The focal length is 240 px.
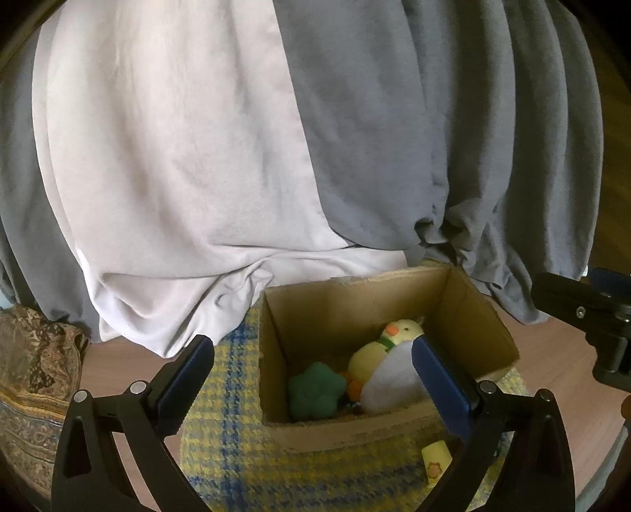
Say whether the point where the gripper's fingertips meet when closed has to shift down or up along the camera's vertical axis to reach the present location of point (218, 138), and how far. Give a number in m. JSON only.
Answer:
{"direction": "up", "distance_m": 0.189}

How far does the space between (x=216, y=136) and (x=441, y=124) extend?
0.363 metres

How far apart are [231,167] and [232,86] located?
106 millimetres

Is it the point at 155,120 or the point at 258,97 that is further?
the point at 258,97

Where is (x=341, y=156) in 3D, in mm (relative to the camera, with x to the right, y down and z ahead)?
(44, -165, 332)

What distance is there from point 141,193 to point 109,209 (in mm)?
48

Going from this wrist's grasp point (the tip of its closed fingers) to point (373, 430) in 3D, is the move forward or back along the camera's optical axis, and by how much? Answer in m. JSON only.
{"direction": "forward", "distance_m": 0.045}

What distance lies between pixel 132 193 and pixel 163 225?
65 mm

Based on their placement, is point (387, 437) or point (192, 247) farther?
point (192, 247)

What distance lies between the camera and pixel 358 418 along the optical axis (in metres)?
0.141

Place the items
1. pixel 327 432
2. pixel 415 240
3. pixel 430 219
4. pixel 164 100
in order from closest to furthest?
pixel 327 432 < pixel 164 100 < pixel 430 219 < pixel 415 240

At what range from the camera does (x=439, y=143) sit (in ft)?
1.081

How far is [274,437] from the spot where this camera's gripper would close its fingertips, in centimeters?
11.7

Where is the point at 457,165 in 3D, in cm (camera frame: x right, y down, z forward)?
(25.7, -18.0, 34.4)

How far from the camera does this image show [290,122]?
321mm

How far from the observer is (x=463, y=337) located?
0.249m

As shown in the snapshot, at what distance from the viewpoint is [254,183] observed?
0.986ft

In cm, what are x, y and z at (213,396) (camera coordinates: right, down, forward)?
(-14.6, 19.1, 30.3)

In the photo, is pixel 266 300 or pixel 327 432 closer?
pixel 327 432

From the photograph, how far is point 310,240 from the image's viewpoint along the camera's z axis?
42.9 centimetres

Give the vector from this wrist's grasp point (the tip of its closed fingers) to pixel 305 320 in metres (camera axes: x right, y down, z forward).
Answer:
(-0.007, 0.028, 0.155)

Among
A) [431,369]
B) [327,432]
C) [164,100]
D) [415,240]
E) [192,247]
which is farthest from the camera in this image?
[415,240]

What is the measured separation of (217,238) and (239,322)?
155mm

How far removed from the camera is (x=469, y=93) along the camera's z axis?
0.258 meters

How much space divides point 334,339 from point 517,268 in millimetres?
419

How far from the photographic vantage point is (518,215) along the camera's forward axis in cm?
36.2

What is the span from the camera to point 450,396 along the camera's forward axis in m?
0.067
